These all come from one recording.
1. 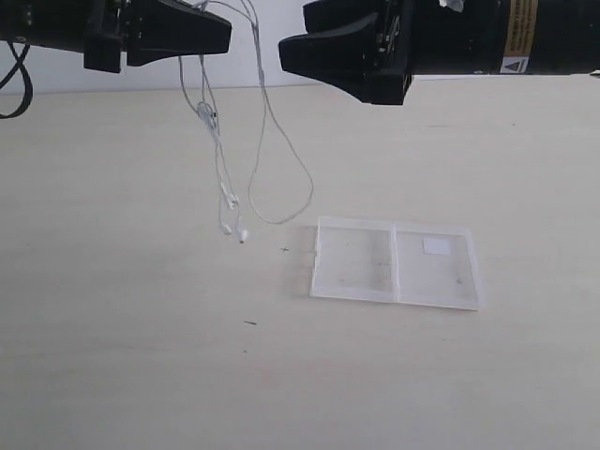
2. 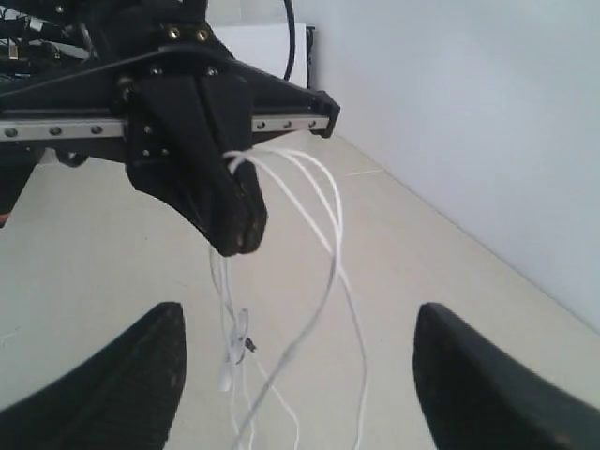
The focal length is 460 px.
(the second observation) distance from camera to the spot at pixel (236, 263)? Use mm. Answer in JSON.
{"answer_mm": 674}
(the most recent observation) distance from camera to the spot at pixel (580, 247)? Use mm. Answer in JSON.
{"answer_mm": 517}
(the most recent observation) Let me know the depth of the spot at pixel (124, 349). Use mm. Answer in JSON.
{"answer_mm": 90}
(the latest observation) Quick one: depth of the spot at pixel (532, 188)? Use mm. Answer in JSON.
{"answer_mm": 567}
